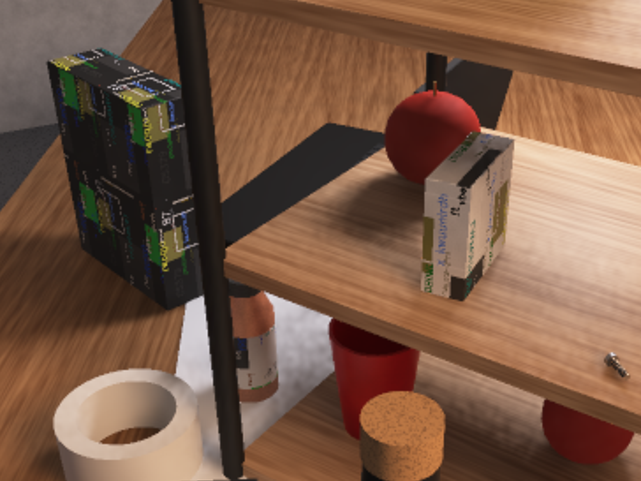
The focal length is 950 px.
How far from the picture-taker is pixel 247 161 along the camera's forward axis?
1.244m

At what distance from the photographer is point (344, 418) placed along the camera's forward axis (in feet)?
2.464

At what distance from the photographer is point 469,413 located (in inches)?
30.41

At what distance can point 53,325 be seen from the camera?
0.927m

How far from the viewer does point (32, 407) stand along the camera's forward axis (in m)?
0.819

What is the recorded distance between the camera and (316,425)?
765mm

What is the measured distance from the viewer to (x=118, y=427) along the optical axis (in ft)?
2.569

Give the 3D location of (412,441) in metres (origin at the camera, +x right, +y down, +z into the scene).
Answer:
(0.032, 0.069, 0.320)

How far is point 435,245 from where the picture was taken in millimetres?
578

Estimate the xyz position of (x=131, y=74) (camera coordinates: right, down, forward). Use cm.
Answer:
(-17.5, -15.3, 90.9)
